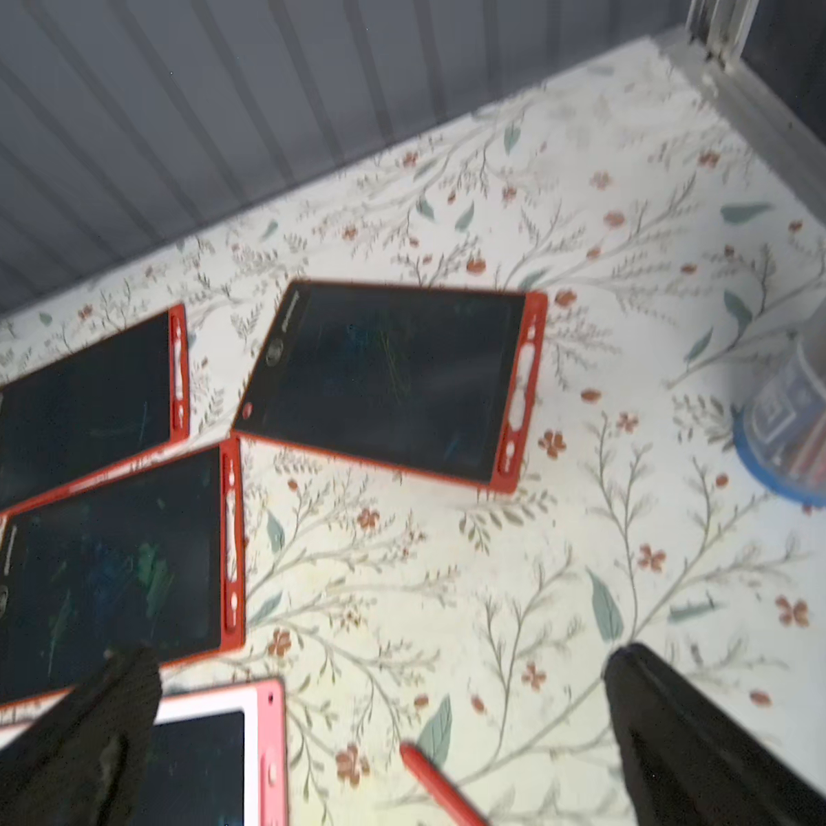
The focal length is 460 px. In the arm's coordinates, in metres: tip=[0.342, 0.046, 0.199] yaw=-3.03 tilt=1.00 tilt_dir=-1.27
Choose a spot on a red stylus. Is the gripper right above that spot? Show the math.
Red stylus: at (440, 787)
Spot straight below the gripper: (491, 679)
Offset right in the picture ≈ -0.029 m
Offset up in the picture ≈ -0.045 m
Picture right, in the arm's axes = (cos(yaw), sin(yaw)) = (cos(-3.03), sin(-3.03)) = (-0.994, -0.111)
Picture up, in the arm's axes = (-sin(yaw), cos(yaw)) = (0.111, -0.994)
Move = offset right × picture right + offset up × picture up = -0.029 × (-0.994, -0.111) + (-0.045) × (0.111, -0.994) = (0.024, 0.048) m
New position = tip + move = (0.342, 0.046) + (0.024, 0.048) = (0.366, 0.094) m
Distance to move = √(0.024² + 0.048²) = 0.054 m
Lined up (within 0.02 m)? 0.054 ≥ 0.02, so no
